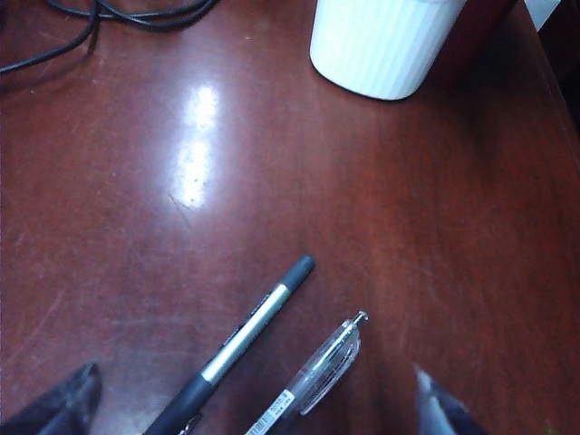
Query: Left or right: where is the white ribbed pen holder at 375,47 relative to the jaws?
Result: right
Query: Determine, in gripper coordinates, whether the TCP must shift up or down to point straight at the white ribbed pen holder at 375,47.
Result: up
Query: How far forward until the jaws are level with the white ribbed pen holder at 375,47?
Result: approximately 8.4in
